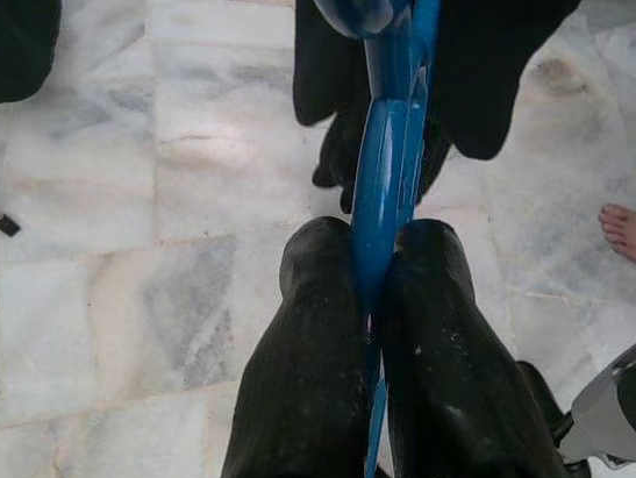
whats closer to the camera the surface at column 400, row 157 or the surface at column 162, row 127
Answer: surface at column 400, row 157
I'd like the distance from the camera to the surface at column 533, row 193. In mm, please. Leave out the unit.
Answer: 836
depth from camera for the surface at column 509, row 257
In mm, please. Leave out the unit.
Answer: 793
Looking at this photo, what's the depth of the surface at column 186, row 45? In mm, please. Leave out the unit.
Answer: 908
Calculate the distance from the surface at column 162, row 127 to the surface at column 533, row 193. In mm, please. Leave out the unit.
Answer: 682
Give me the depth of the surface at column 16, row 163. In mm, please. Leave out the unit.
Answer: 825
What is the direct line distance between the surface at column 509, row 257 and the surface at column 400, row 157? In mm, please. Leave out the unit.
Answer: 770
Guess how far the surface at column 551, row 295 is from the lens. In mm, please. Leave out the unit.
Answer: 772
